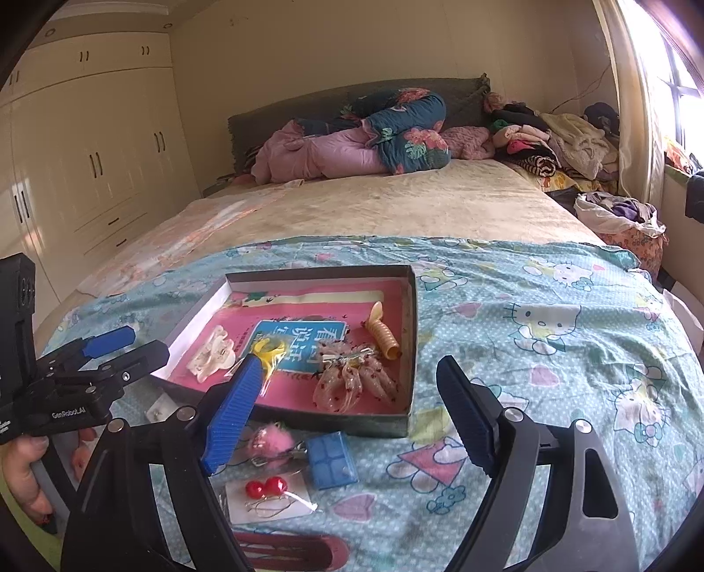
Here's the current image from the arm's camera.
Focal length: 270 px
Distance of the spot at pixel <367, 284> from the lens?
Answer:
0.375 metres.
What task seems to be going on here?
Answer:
Someone seems to be using hand-held grippers to sort small hair accessories into or out of a shallow box.
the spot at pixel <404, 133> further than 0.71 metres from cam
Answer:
Yes.
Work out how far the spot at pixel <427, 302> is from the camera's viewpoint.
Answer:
Its depth is about 0.339 metres.
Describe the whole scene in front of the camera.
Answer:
A shallow box with a pink inside sits on a bed covered with a blue cartoon-print sheet, and it holds several small accessories, with a few more lying in front of it. Black grippers with blue pads reach in from the front and left. Behind them are bunched-up bedding, a dark headboard, piles of clothes and cream wardrobes.
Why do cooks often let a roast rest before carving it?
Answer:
Resting helps the meat hold on to its juices when it is cut.
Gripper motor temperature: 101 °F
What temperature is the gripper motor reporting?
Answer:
101 °F
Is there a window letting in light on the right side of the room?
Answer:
Yes, bright light is coming in through a window on the right.
